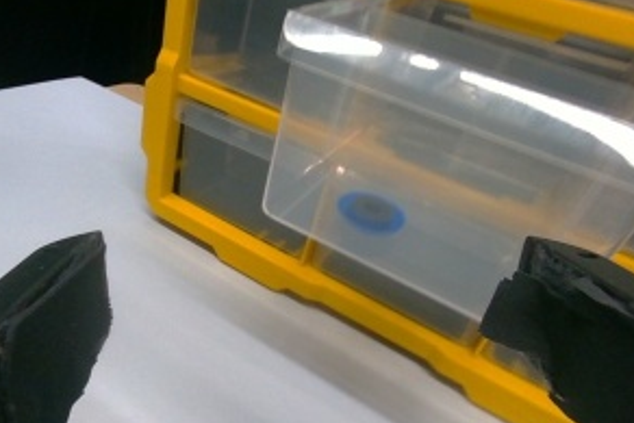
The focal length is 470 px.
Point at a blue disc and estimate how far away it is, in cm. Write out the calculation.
Pixel: (370, 211)
Edge pixels: (338, 200), (403, 225)
Apparent size = √((403 - 338)² + (225 - 200)²) = 70 px
Physical size ≈ 2.6 cm
Depth = focal length × physical size / apparent size = 470 × 2.6 / 70 = 17.5 cm
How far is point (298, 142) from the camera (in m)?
0.17
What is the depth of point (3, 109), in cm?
48.6
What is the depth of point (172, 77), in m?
0.31
